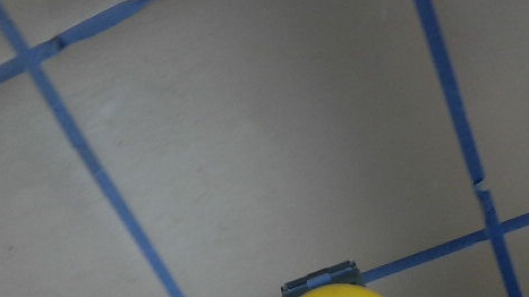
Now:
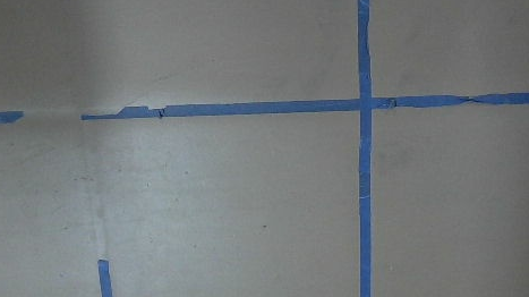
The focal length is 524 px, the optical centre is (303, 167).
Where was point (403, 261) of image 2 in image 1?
[190, 227]
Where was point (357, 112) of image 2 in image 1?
[25, 75]
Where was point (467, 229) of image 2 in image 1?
[244, 163]
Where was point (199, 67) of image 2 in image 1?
out of view
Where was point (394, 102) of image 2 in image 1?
[60, 42]
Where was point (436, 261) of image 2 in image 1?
[229, 213]
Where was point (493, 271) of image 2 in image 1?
[305, 200]
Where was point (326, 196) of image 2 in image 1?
[55, 188]
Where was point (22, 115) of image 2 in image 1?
out of view
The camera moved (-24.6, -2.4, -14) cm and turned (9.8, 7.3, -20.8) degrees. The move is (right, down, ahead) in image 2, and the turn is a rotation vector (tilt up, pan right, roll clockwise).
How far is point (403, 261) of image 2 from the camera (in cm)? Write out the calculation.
In image 1: (190, 227)
Lens distortion: small
Corrected for the turn = (190, 227) rotated by (-9.8, -7.3, 20.8) degrees = (83, 262)
Disparity in x = 83 - 403 = -320 px
Pixels from centre = 83 - 303 = -220 px
Depth = (focal length * move right - pixels from centre * move ahead) / disparity = (524 * (-24.6) - (-220) * (-14)) / (-320) = (-12890.4 - 3080) / (-320) = -15970.4 / (-320) = 49.9 cm
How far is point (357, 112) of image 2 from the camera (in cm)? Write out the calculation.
In image 1: (25, 75)
Lens distortion: small
Corrected for the turn = (25, 75) rotated by (-9.8, -7.3, 20.8) degrees = (-16, 52)
Disparity in x = -16 - 357 = -373 px
Pixels from centre = -16 - 303 = -319 px
Depth = (focal length * move right - pixels from centre * move ahead) / disparity = (524 * (-24.6) - (-319) * (-14)) / (-373) = (-12890.4 - 4466) / (-373) = -17356.4 / (-373) = 46.5 cm
